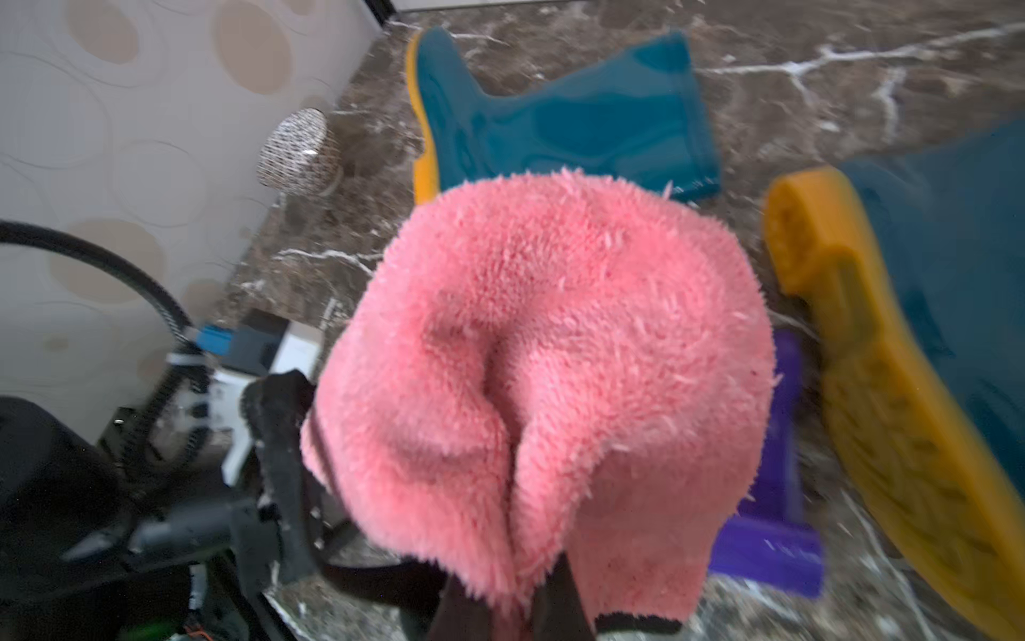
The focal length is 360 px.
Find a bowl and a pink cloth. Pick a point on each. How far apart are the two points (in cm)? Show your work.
Bowl: pixel (299, 149), depth ~ 47.4 cm
Pink cloth: pixel (555, 361), depth ~ 7.5 cm
Gap across the image ~ 36.1 cm
Depth gap = 47.4 - 7.5 = 39.9 cm
Straight-line distance = sqrt(gap across the image**2 + depth gap**2) = sqrt(36.1**2 + 39.9**2) = 53.8 cm
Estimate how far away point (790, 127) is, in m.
0.30
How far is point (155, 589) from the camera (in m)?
0.32
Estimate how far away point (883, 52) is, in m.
0.30
